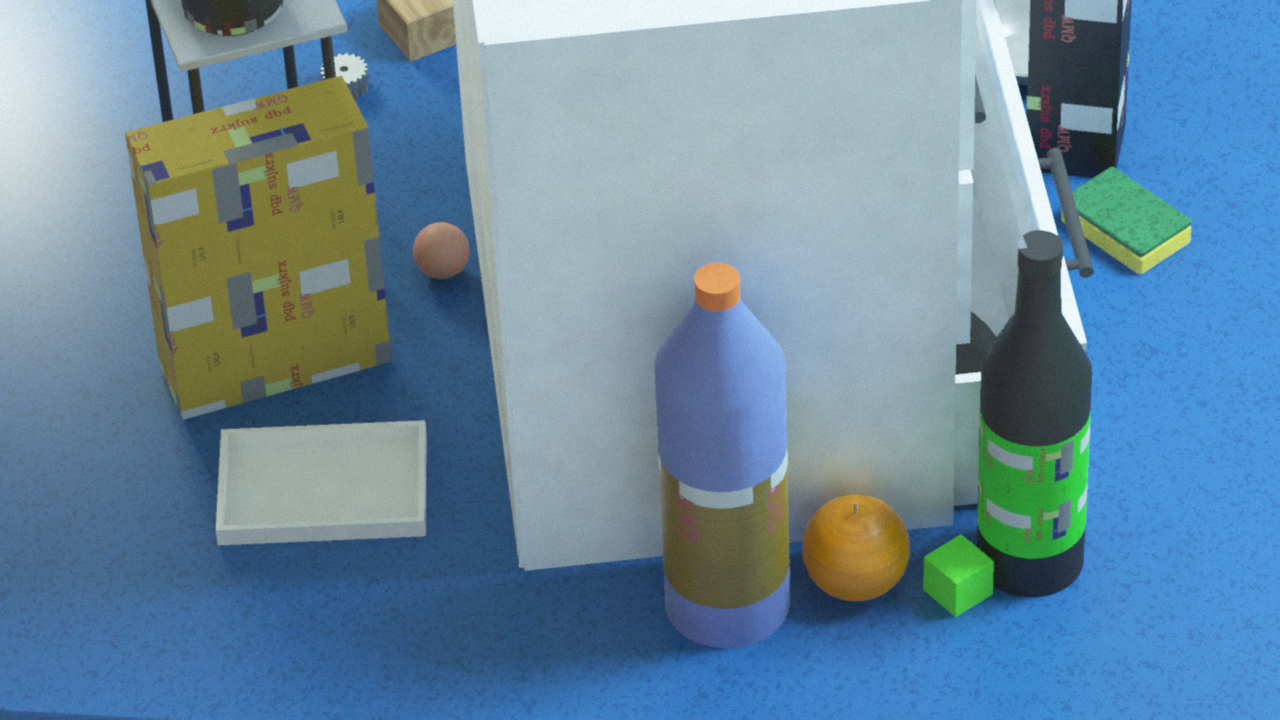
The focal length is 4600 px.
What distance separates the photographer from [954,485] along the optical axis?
328.2 centimetres

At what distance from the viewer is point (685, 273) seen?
309.5 cm

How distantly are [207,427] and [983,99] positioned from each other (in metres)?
0.627

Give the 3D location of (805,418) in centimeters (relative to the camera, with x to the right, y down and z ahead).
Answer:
(11.5, 4.1, 320.2)

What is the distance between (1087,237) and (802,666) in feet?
1.599

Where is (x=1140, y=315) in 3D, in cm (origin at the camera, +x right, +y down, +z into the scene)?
(37.4, -3.3, 344.3)

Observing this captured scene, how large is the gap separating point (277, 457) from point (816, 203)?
515 mm

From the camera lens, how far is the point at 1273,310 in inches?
135.49

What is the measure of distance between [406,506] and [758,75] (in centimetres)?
50.9

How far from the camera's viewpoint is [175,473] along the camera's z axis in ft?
11.017

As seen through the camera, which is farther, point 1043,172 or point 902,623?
point 1043,172

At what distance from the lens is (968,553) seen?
322.4cm

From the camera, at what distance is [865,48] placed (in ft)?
9.766

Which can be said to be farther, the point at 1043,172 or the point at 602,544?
the point at 1043,172

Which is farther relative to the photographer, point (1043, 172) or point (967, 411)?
point (1043, 172)

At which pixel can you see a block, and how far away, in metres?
(418, 25), 3.664 metres

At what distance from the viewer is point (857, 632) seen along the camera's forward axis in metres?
3.220

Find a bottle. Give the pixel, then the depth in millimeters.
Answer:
[1034, 434], 3127 millimeters

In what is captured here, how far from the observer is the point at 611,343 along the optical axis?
313.1 centimetres
